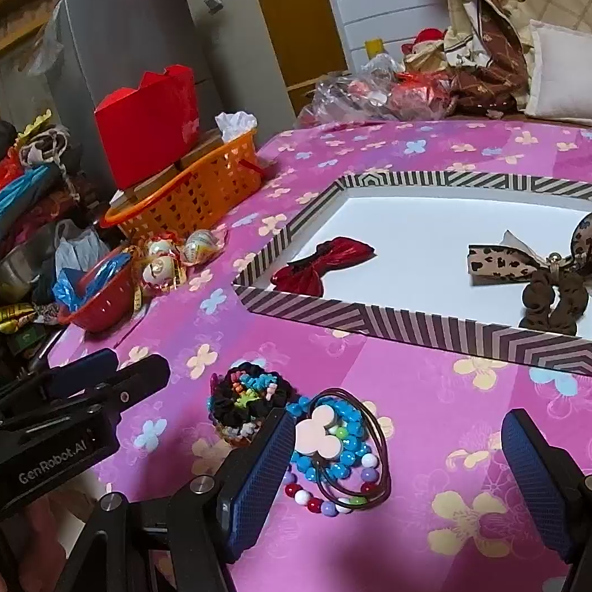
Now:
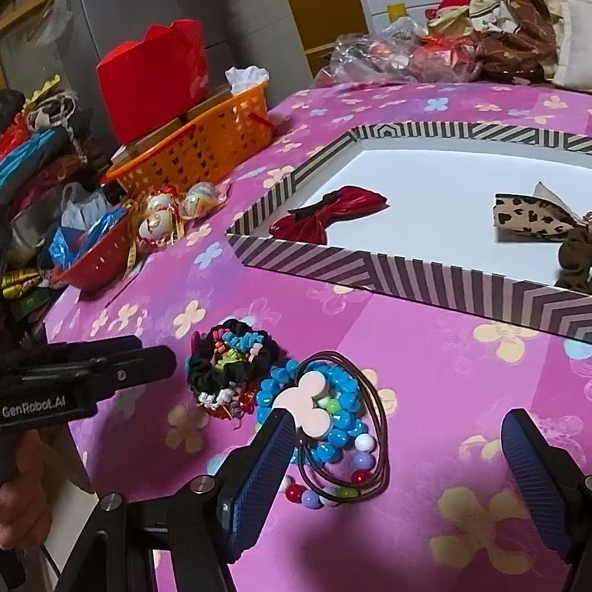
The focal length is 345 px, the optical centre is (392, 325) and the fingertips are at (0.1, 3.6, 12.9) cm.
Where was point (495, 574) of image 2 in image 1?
[482, 558]
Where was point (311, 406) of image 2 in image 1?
[323, 433]
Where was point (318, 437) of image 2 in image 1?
[331, 458]
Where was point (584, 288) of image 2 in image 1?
[544, 324]
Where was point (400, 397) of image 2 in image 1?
[396, 423]
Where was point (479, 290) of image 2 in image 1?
[456, 332]
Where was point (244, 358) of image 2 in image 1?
[261, 396]
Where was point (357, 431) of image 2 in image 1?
[363, 452]
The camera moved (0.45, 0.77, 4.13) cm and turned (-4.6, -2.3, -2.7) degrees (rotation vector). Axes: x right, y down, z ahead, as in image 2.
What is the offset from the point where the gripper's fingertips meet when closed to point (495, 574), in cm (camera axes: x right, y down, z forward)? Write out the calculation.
In image 1: (482, 558)
Lens distortion: large, but it has little effect on this depth
Corrected for the turn = (482, 558) rotated by (4.6, 2.3, 2.7) degrees = (482, 526)
Parallax in y = 526 − 574 = -48 px
Pixels from centre = 526 − 325 = 201 px
Depth = (focal length × move down − pixels from centre × move ahead) ÷ parallax = (345 × 0.77 − 201 × 4.13) ÷ (-48) = (265.65 − 830.13) ÷ (-48) = -564.48 ÷ (-48) = 11.8 cm
Right of the camera ≈ 4.5 cm
Down from the camera ≈ 11.0 cm
Offset = (right, down, depth) − fingertips = (4.5, 11.0, 11.8) − (0.1, 3.6, 12.9) = (4.4, 7.4, -1.1) cm
If I closed now, would that point be between the fingertips? no
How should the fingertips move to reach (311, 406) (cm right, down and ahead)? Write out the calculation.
In image 1: (323, 433)
Lens distortion: small
Corrected for the turn = (323, 433) rotated by (4.6, 2.3, 2.7) degrees = (334, 400)
Parallax in x = 334 − 311 = 23 px
Pixels from centre = 334 − 392 = -58 px
Depth = (focal length × move right − pixels from centre × move ahead) ÷ parallax = (345 × 0.45 − (-58) × 4.13) ÷ 23 = (155.25 − (-239.54)) ÷ 23 = 394.79 ÷ 23 = 17.2 cm
Right of the camera ≈ -4.2 cm
Down from the camera ≈ 4.2 cm
Offset = (right, down, depth) − fingertips = (-4.2, 4.2, 17.2) − (0.1, 3.6, 12.9) = (-4.3, 0.6, 4.3) cm
If I closed now, would that point be between the fingertips? no
